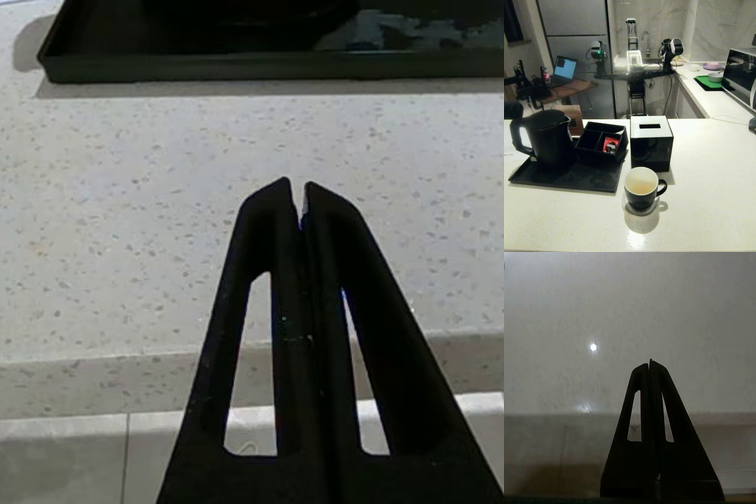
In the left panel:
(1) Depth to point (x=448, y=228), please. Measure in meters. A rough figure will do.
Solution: ~0.34 m
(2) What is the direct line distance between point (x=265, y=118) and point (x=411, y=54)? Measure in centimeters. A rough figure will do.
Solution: ~8 cm
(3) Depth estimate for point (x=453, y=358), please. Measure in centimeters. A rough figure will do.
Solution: ~30 cm
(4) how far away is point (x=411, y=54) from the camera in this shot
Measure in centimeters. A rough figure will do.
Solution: ~41 cm
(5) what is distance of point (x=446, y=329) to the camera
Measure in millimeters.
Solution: ~299 mm
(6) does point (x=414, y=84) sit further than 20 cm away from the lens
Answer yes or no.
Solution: yes
